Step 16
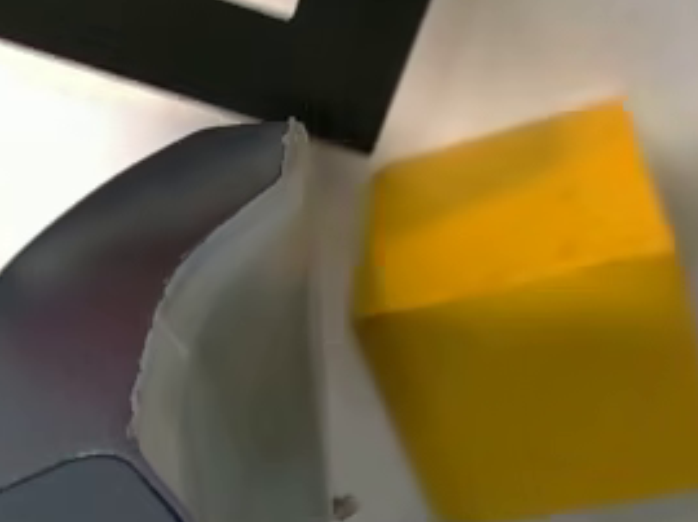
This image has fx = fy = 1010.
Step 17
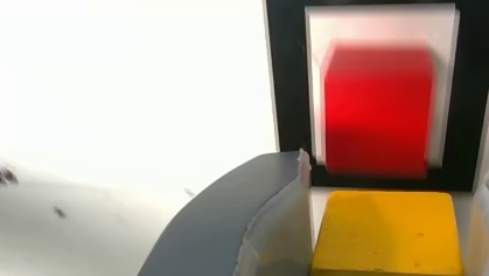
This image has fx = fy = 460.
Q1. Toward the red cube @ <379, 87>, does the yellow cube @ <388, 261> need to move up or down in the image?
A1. up

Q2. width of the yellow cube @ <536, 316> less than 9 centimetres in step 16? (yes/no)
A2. yes

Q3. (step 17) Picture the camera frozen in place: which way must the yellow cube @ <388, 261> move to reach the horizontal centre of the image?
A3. left

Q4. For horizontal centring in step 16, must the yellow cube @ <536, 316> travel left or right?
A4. left

